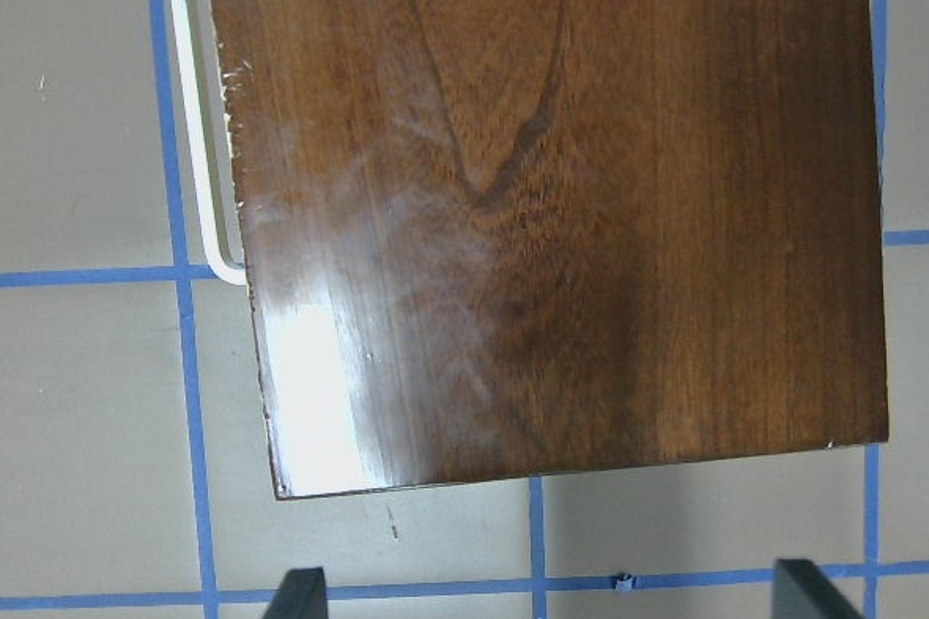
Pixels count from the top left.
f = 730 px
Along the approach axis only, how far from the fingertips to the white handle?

The white handle is 20.0cm ahead.

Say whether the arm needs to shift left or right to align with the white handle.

Hmm, left.

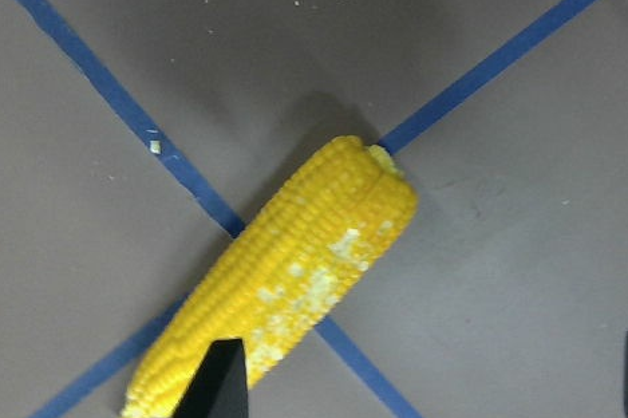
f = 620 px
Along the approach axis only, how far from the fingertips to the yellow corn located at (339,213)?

The yellow corn is 9.3cm ahead.

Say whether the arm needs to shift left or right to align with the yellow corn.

Hmm, left.

